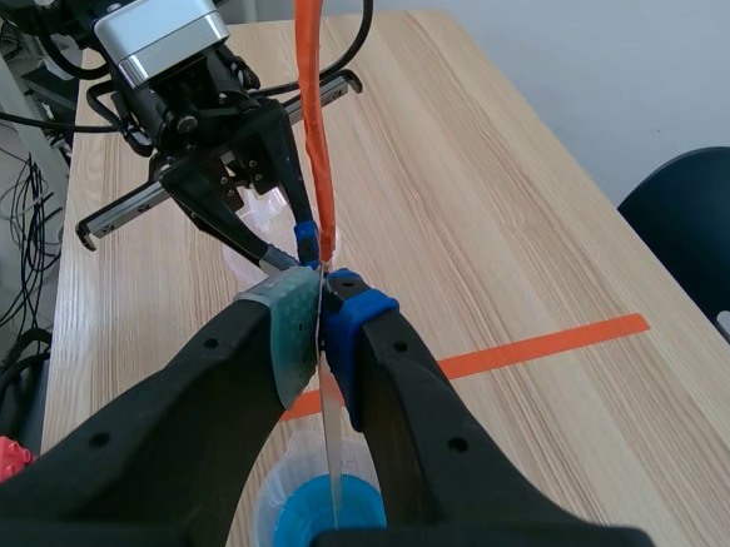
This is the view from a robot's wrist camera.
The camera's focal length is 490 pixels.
> Are the camera and point (177, 482) separated by more than 2 inches? (Y/N)
Y
> Which object, point (642, 441) or point (600, 124), has more distance to the camera?
point (600, 124)
> What's the camera depth reading for point (128, 352)?
17 inches
> Checking: how far is point (725, 329) from my camera right now?
20 inches
> What's the range from the camera to point (496, 289)?
19 inches
> Can you tell how far point (158, 148) is from the camera?
9 inches
> Let me check the distance from point (496, 289) to point (128, 352).
14 inches
